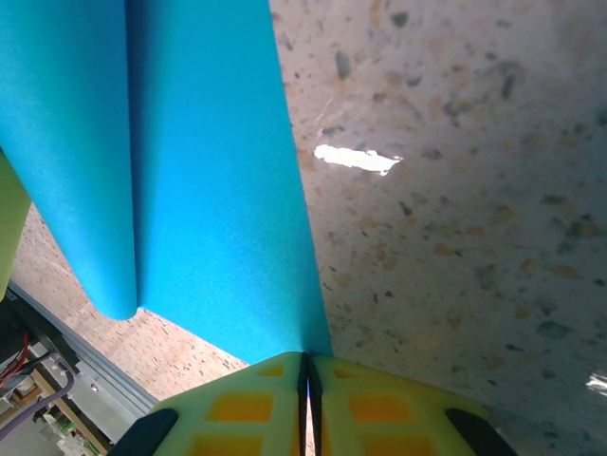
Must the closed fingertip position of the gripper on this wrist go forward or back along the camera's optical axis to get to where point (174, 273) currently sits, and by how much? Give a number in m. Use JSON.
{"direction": "forward", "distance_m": 0.018}

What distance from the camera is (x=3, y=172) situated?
9.5 centimetres

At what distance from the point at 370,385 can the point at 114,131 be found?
72 mm

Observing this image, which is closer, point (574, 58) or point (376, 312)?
point (574, 58)

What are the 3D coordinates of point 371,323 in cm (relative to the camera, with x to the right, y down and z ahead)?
(1.3, 1.8, 7.1)

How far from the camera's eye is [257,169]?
0.217ft

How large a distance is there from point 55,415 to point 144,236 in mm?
2589

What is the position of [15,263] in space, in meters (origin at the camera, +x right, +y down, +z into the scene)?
(-0.226, 0.025, 0.286)

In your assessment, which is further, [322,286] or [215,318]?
[215,318]

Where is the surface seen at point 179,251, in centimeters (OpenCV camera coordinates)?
(-3.4, 0.5, 10.1)

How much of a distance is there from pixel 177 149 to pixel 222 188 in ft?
0.041

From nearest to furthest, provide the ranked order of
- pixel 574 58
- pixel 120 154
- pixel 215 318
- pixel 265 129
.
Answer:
1. pixel 574 58
2. pixel 265 129
3. pixel 120 154
4. pixel 215 318

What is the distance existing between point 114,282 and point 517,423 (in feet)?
0.376

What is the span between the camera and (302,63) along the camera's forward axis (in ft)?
0.164

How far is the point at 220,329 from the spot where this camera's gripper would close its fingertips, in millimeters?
36

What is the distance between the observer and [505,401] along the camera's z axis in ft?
0.202

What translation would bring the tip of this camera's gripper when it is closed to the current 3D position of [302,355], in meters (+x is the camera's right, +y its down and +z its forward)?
(-0.002, -0.006, -0.006)

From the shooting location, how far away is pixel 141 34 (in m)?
0.064

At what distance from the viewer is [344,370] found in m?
0.078

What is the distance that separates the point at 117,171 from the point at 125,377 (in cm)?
24.2

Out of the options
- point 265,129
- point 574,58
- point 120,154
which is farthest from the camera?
point 120,154

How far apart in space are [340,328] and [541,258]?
0.141 ft

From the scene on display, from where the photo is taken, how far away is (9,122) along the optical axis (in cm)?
6.8

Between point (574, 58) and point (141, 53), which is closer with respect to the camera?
point (574, 58)

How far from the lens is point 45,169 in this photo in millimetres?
77

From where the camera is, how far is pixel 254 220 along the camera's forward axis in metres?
0.075

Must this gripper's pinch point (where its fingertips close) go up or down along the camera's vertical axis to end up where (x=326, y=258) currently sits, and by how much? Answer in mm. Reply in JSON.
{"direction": "up", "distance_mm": 30}
